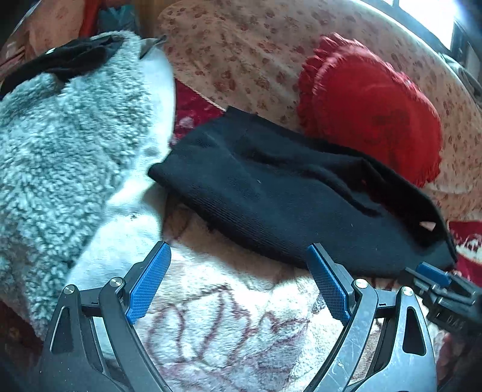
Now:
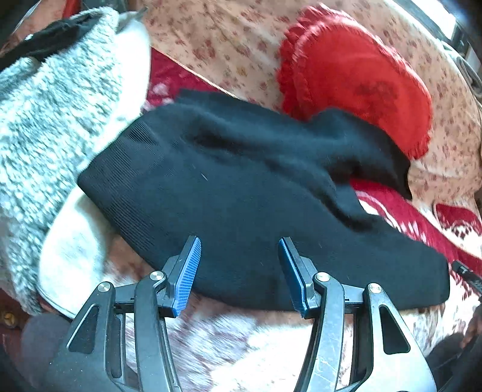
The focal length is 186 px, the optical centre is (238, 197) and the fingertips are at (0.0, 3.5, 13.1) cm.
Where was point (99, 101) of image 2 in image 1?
[127, 132]
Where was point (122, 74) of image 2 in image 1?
[150, 105]
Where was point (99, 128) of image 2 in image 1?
[128, 160]
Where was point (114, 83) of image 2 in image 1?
[142, 114]
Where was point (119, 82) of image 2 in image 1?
[147, 113]
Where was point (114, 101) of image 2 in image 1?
[143, 133]
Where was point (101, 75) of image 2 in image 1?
[128, 104]
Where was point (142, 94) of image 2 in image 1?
[169, 127]
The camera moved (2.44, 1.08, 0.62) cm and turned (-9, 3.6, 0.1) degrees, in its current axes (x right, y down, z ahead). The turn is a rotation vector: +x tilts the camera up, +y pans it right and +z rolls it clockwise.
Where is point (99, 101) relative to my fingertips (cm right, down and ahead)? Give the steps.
Same point in image 1: (127, 132)
Lens distortion: too large to triangulate
Depth ≈ 15.3 cm
Right of the camera ≈ -16.6 cm
Down from the camera ≈ -11.5 cm
From the fingertips = (right, down, depth) − fingertips = (-16.6, -11.5, 15.3) − (0.0, 3.5, 13.1) = (-16.6, -15.0, 2.2) cm
Between the fingers? no
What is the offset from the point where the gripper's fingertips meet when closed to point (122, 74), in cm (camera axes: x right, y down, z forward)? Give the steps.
Same point in image 1: (150, 105)
Lens distortion: too large to triangulate
Depth ≈ 17.2 cm
Right of the camera ≈ -15.6 cm
Down from the camera ≈ -16.6 cm
From the fingertips = (right, down, depth) − fingertips = (-15.6, -16.6, 17.2) − (0.0, 3.5, 13.1) = (-15.6, -20.1, 4.1) cm
Between the fingers? no
